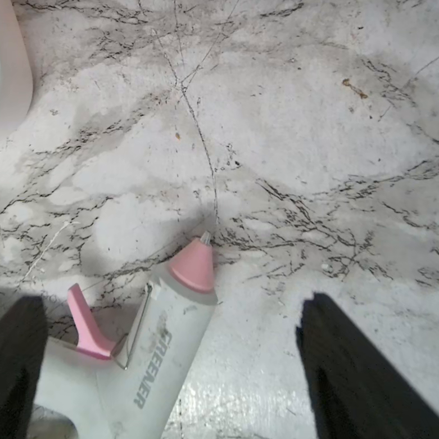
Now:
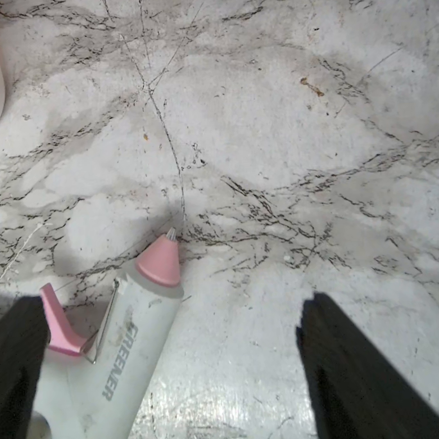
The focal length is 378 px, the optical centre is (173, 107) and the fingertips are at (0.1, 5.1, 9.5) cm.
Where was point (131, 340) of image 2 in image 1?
[165, 347]
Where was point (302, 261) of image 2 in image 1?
[340, 269]
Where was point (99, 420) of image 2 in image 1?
[130, 428]
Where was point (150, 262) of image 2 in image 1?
[184, 267]
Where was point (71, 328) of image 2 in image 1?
[99, 330]
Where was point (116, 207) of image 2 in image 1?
[146, 207]
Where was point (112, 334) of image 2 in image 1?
[144, 340]
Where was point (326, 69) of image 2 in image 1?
[370, 70]
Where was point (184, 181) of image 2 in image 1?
[217, 183]
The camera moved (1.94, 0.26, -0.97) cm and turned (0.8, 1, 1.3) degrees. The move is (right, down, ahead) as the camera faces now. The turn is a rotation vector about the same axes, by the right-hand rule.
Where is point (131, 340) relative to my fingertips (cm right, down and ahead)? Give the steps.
Same point in image 1: (165, 347)
Lens distortion: small
With the camera's turn undone = (165, 347) rotated by (-0.8, -1, -1.3) degrees = (164, 355)
Shift in x = 164 − 131 = 33 px
Pixels from centre = 164 − 173 = -9 px
Depth = (focal length × move right − pixels from centre × move ahead) ÷ shift = (378 × 1.94 − (-9) × (-0.97)) ÷ 33 = (733.32 − 8.73) ÷ 33 = 724.59 ÷ 33 = 22.0 cm
Right of the camera ≈ -2.4 cm
Down from the camera ≈ 12.7 cm
From the fingertips = (right, down, depth) − fingertips = (-2.4, 12.7, 22.0) − (0.1, 5.1, 9.5) = (-2.5, 7.6, 12.5) cm
Would the fingertips close on that exact spot? no
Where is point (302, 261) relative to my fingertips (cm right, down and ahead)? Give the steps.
Same point in image 1: (340, 269)
Lens distortion: small
With the camera's turn undone = (340, 269) rotated by (-0.8, -1, -1.3) degrees = (337, 270)
Shift in x = 337 − 302 = 35 px
Pixels from centre = 337 − 173 = 164 px
Depth = (focal length × move right − pixels from centre × move ahead) ÷ shift = (378 × 1.94 − 164 × (-0.97)) ÷ 35 = (733.32 − (-159.08)) ÷ 35 = 892.4 ÷ 35 = 25.5 cm
Right of the camera ≈ 8.7 cm
Down from the camera ≈ 9.7 cm
From the fingertips = (right, down, depth) − fingertips = (8.7, 9.7, 25.5) − (0.1, 5.1, 9.5) = (8.6, 4.6, 16.0) cm
Would the fingertips close on that exact spot? no
